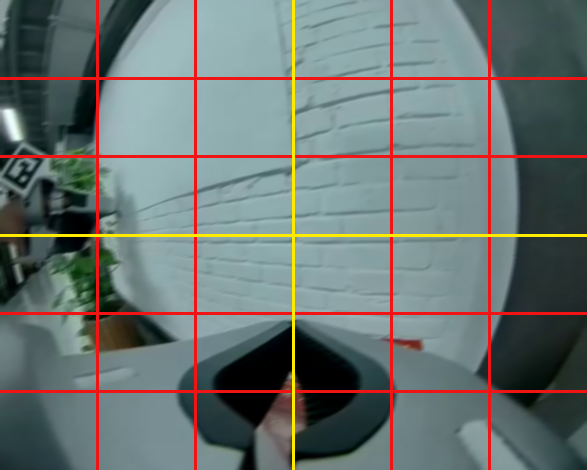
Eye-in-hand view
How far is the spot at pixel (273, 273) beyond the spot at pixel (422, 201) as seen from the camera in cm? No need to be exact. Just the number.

19

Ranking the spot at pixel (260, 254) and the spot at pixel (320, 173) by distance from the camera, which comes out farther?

spot at pixel (260, 254)

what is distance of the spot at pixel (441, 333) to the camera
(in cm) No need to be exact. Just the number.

32

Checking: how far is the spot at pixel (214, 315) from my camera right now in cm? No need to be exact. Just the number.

68

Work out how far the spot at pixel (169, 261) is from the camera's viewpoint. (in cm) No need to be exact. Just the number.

77

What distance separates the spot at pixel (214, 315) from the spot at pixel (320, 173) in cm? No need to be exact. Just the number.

69

